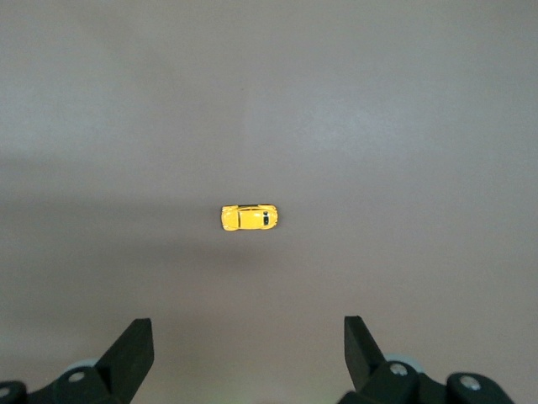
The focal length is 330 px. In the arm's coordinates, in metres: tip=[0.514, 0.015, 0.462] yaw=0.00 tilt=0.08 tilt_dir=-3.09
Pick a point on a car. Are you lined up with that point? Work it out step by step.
Car: pixel (236, 216)
Going straight down, the gripper lands at: (283, 204)
Error right in the picture ≈ -0.085 m
Error up in the picture ≈ -0.017 m
Picture right, in the arm's axes = (cos(yaw), sin(yaw)) = (cos(0.00), sin(0.00)) = (1.000, 0.000)
Picture up, in the arm's axes = (-sin(yaw), cos(yaw)) = (0.000, 1.000)
Move = error right × picture right + error up × picture up = -0.085 × (1.000, 0.000) + (-0.017) × (0.000, 1.000) = (-0.085, -0.017) m
Goal = tip + move = (0.514, 0.015) + (-0.085, -0.017) = (0.429, -0.002) m
Distance to move = √((-0.085)² + (-0.017)²) = 0.087 m
Lined up (within 0.02 m)? 0.087 ≥ 0.02, so no
